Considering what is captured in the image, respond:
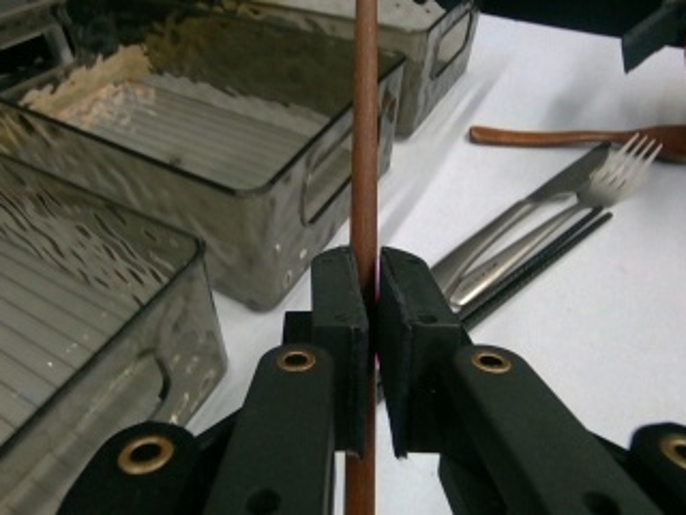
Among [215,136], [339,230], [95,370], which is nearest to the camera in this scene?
[95,370]

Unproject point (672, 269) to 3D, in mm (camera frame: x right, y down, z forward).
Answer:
(184, 7, 266)

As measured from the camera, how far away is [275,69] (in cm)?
31.8

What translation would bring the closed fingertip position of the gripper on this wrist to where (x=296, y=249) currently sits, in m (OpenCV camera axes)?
(-0.028, -0.010, 0.116)

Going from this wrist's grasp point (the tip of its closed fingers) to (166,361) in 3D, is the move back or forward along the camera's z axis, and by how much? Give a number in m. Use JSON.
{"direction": "forward", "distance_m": 0.045}

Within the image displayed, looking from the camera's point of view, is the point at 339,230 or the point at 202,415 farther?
the point at 339,230

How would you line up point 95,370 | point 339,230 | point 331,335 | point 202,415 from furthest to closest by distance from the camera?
point 339,230 → point 202,415 → point 95,370 → point 331,335

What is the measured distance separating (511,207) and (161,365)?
225 mm

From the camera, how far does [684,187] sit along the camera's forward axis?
319mm

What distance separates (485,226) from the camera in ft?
0.911

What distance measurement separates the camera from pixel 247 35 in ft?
1.019

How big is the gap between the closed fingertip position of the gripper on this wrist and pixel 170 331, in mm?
78

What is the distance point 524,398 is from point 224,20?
325mm

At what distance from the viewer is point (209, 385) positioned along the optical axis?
19.5cm

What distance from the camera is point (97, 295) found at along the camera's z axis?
231 mm

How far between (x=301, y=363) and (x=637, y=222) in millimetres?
294

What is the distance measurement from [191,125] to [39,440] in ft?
0.912

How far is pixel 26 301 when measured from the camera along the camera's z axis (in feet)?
0.743

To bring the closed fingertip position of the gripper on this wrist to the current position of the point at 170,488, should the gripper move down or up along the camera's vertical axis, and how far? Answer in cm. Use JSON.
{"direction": "down", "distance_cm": 1.9}

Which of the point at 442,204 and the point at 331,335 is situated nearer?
the point at 331,335

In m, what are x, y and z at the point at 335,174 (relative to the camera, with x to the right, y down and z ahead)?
(-0.004, -0.043, 0.240)

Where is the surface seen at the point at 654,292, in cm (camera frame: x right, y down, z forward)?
(16.6, 1.9, 25.3)

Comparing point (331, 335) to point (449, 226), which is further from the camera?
point (449, 226)

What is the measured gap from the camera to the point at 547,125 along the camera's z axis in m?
0.366

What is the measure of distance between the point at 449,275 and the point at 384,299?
0.162 metres

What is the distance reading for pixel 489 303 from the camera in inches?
9.42
